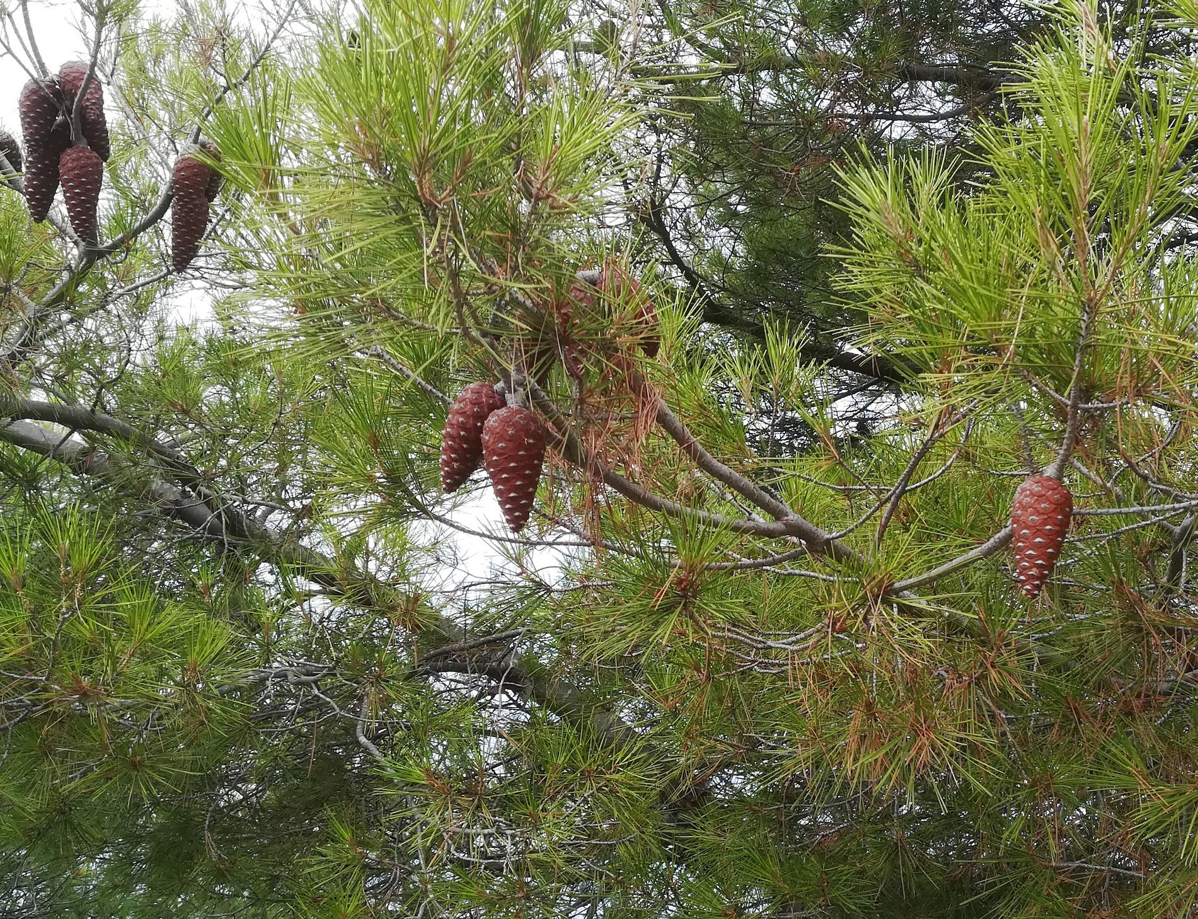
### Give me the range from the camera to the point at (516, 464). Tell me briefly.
The camera is 1198 millimeters from the point at (516, 464).

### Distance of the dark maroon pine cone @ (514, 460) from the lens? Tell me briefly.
The depth is 1198 millimeters.

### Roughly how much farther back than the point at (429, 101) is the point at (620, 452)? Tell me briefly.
by 307 millimeters

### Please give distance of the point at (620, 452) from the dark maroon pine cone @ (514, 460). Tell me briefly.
My estimate is 266 millimeters.

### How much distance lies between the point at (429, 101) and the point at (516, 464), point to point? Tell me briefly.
That's roughly 270 millimeters.

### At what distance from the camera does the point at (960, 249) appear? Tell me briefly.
It's roughly 1335 millimeters from the lens.

